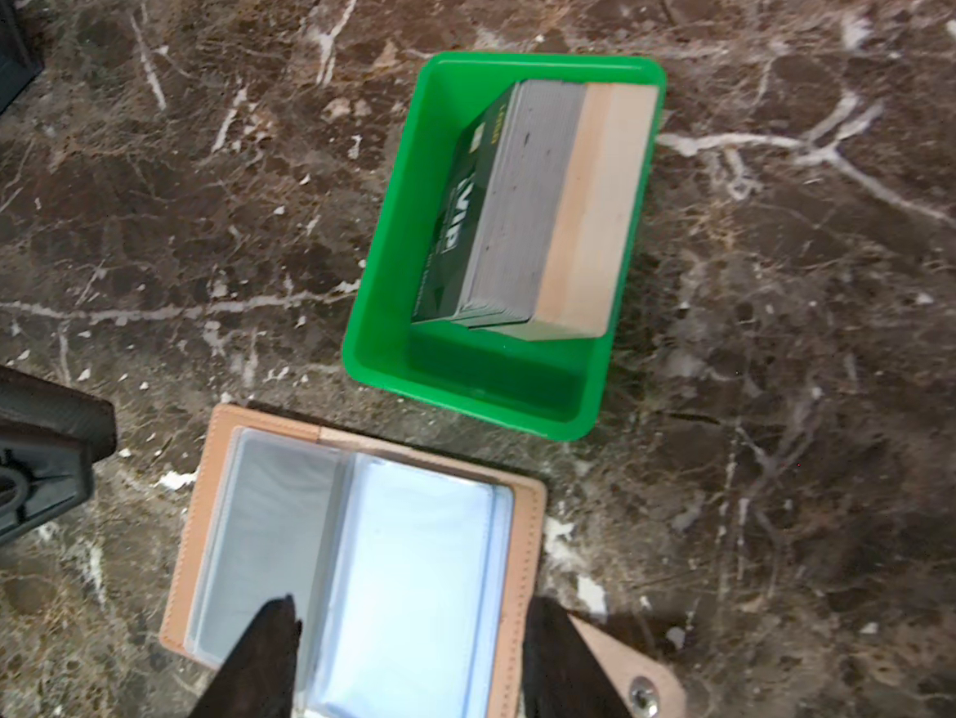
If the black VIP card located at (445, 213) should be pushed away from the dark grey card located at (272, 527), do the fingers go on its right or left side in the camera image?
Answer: Left
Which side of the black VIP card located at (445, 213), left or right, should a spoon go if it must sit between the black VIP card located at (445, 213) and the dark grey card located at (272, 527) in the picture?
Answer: Left
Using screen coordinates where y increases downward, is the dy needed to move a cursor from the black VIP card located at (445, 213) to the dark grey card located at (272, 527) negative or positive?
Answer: Positive
